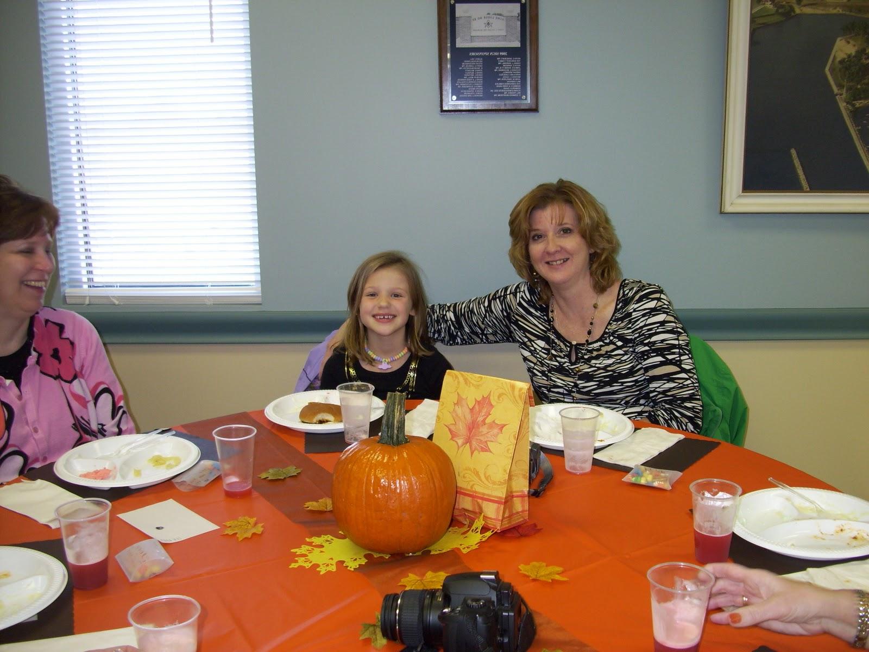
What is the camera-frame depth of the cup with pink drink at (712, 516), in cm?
101.5
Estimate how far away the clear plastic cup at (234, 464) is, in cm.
129.0
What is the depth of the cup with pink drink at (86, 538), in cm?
96.8
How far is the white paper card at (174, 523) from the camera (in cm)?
118.0
